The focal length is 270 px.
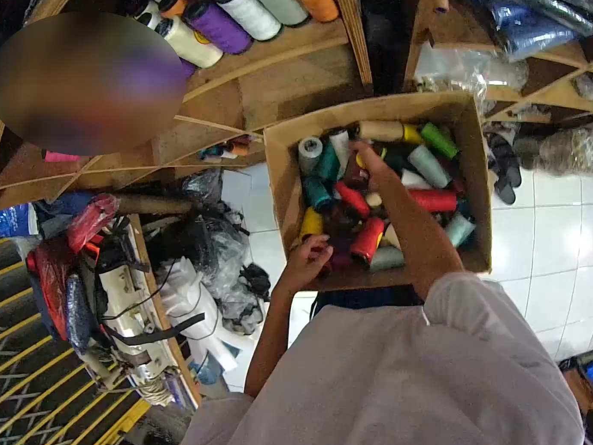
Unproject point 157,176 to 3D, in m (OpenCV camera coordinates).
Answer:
(-0.682, -0.235, 1.163)

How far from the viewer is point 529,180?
960 mm

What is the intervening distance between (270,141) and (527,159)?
113.4 centimetres

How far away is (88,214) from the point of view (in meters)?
0.76

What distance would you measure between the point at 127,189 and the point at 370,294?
119.0 cm

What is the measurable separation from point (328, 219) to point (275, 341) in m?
0.35

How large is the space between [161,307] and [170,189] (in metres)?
0.62

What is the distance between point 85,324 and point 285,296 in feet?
2.78

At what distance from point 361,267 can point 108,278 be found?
862 mm

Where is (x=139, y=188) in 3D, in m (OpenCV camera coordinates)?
(-0.778, -0.183, 1.138)

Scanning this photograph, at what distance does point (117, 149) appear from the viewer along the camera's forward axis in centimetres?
76.3

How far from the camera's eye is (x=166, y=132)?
0.76 metres

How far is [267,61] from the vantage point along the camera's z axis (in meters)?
0.32

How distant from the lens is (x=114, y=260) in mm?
790

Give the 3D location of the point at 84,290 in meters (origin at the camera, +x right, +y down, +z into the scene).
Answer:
(-0.787, 0.218, 0.713)

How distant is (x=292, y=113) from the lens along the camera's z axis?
2.172ft

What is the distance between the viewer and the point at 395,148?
57.9 cm

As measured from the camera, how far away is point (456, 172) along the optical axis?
20.37 inches
